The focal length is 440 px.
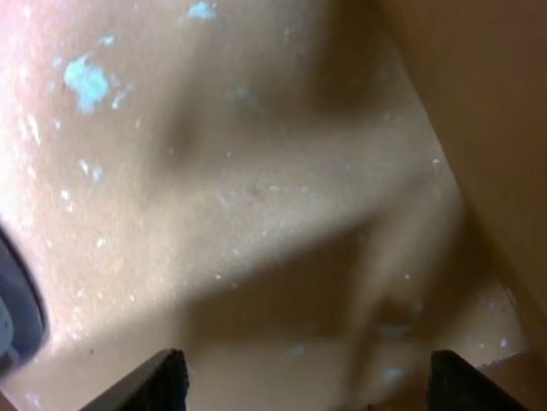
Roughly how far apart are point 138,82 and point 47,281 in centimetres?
7.6

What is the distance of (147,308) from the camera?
15.0 centimetres

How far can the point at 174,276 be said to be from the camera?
0.145 metres

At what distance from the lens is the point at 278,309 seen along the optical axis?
5.67 inches

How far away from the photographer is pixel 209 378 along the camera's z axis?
15.6 cm

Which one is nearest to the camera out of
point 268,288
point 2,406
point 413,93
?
point 413,93

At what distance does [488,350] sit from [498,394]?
0.082 m

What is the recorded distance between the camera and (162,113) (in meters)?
0.129

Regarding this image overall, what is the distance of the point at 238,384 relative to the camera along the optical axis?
6.12 inches

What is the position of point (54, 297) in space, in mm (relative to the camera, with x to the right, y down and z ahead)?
(-75, 32, 153)

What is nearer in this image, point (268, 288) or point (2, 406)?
point (268, 288)

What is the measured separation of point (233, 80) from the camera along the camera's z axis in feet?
0.405

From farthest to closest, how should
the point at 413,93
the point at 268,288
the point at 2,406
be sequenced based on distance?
1. the point at 2,406
2. the point at 268,288
3. the point at 413,93

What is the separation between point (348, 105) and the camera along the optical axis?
0.121 m

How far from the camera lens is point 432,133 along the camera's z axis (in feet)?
0.398

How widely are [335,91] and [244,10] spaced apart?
0.032m

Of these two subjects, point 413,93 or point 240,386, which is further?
point 240,386

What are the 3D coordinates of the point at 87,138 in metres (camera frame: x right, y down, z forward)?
(-0.055, -0.020, 0.133)

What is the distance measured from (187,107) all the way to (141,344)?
8.5 cm

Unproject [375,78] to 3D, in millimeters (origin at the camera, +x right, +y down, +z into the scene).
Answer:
(28, -35, 118)

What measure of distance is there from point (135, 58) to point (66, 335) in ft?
0.327

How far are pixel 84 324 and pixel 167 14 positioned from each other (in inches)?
4.20

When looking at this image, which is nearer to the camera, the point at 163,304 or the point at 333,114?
the point at 333,114
